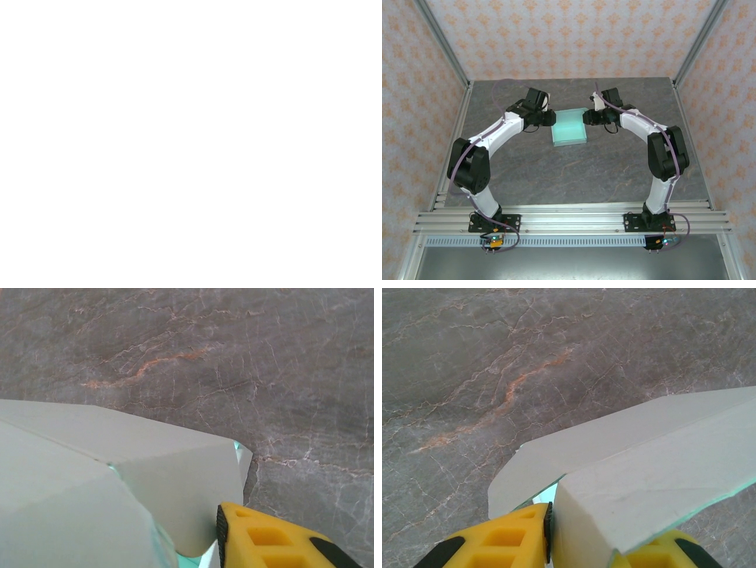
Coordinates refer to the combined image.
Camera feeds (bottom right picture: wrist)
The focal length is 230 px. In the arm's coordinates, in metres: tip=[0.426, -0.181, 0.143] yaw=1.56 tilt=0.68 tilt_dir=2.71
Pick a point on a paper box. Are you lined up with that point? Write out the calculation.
Paper box: at (645, 481)
Where the gripper would land if lowered vertically: (527, 486)
Gap right in the image ≈ 0.013 m
Gap up in the image ≈ 0.014 m
Image right, in the arm's axes = (cos(yaw), sin(yaw)) = (cos(1.56), sin(1.56)) = (0.011, 1.000)
Image up, in the arm's axes = (-sin(yaw), cos(yaw)) = (-1.000, 0.011)
Move = gap right * image right + gap up * image up = 0.013 * (0.011, 1.000) + 0.014 * (-1.000, 0.011) = (-0.014, 0.013) m
Goal = tip + move = (0.426, -0.181) + (-0.014, 0.013) = (0.412, -0.168) m
Distance to move = sqrt((-0.014)^2 + 0.013^2) = 0.019 m
Lined up (within 0.02 m)? 0.019 < 0.02, so yes
